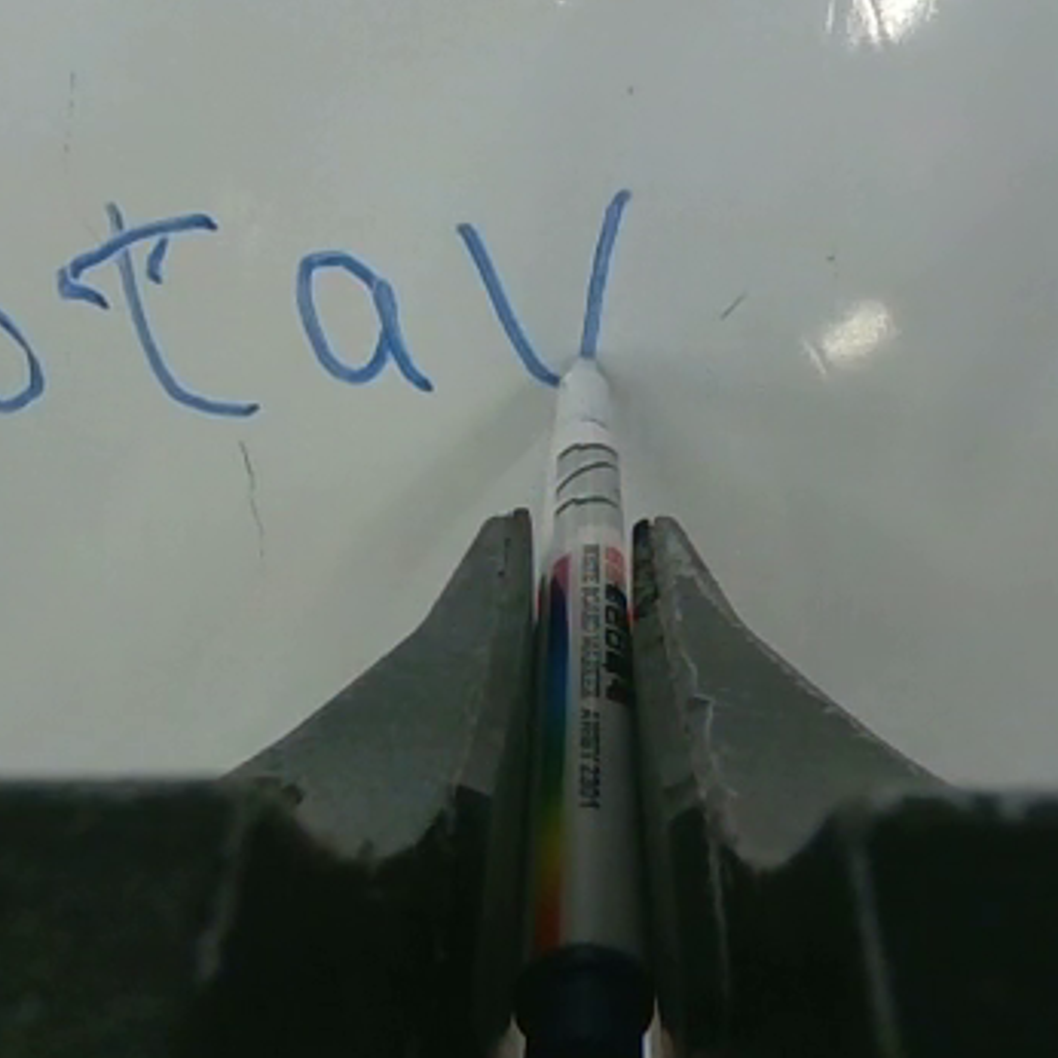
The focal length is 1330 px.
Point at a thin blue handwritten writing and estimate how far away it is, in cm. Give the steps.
Location: (325, 258)
Endpoints: (324, 251), (375, 376)
Span in pixels = √((375 - 324)² + (376 - 251)²) = 135 px
True span ≈ 2.2 cm
Distance from the camera = focal length · true span / span in pixels = 1330 · 2.2 / 135 = 21.7 cm
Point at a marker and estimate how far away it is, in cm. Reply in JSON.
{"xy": [585, 723], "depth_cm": 8.8}
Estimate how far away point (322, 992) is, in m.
0.031
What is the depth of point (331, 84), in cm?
19.7
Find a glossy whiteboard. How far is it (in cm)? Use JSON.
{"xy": [44, 74], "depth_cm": 20.2}
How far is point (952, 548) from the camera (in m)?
0.214
